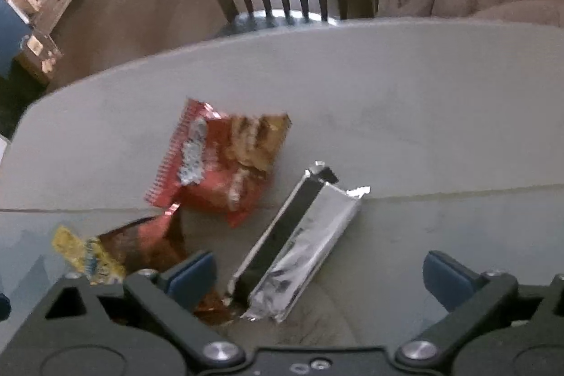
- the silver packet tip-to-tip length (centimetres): 11.7
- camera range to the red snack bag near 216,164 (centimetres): 25.0
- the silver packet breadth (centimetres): 4.6
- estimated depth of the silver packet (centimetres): 24.2
